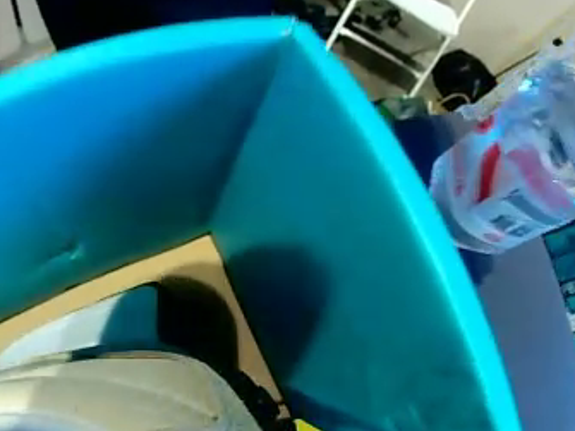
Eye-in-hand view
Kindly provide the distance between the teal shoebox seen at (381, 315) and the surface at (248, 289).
9.3 cm
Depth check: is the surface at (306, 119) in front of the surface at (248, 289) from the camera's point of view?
yes
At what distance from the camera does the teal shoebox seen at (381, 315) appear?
8.3 cm
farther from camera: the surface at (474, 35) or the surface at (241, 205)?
the surface at (474, 35)
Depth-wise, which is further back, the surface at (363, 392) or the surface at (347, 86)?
the surface at (363, 392)
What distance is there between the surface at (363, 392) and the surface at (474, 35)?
201.3 cm
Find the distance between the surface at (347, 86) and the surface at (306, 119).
1.4 cm
